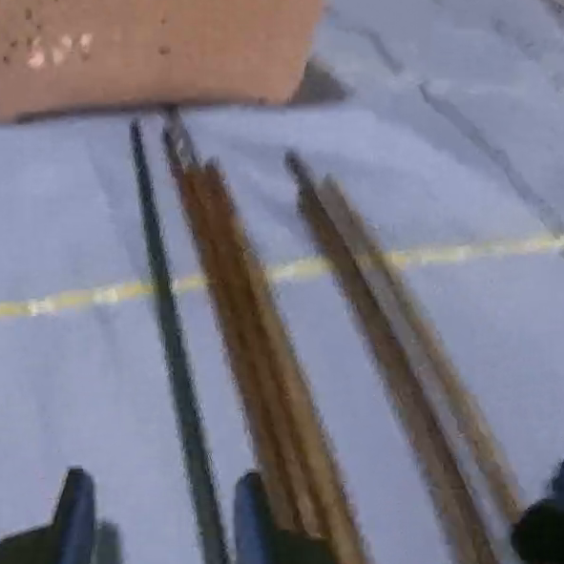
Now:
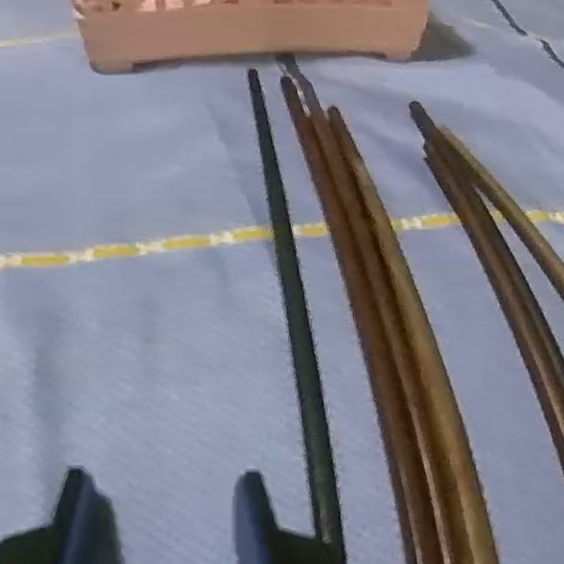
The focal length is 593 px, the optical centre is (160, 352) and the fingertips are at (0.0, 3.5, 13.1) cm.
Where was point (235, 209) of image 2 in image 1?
[118, 265]
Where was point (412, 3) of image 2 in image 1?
[293, 53]
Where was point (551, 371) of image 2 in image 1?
[415, 407]
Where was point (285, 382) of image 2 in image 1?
[170, 435]
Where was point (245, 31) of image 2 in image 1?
[130, 82]
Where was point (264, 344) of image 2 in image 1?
[149, 400]
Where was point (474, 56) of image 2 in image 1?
[351, 100]
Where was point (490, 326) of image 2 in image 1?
[358, 369]
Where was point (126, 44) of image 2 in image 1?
[15, 97]
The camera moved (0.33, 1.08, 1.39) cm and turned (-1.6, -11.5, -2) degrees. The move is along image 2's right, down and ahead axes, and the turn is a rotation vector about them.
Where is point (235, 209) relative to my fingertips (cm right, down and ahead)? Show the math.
In image 1: (118, 265)
Lens distortion: too large to triangulate
Estimated depth ~ 17.6 cm
Right of the camera ~ 2.3 cm
Down from the camera ~ -4.4 cm
Offset = (right, down, depth) - fingertips = (2.3, -4.4, 17.6) - (0.0, 3.5, 13.1) = (2.3, -7.9, 4.5) cm
Between the fingers? no
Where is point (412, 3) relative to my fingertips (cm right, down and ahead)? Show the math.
In image 1: (293, 53)
Lens distortion: too large to triangulate
Estimated depth ~ 20.5 cm
Right of the camera ~ 10.9 cm
Down from the camera ~ -15.0 cm
Offset = (right, down, depth) - fingertips = (10.9, -15.0, 20.5) - (0.0, 3.5, 13.1) = (10.9, -18.5, 7.4) cm
Between the fingers? no
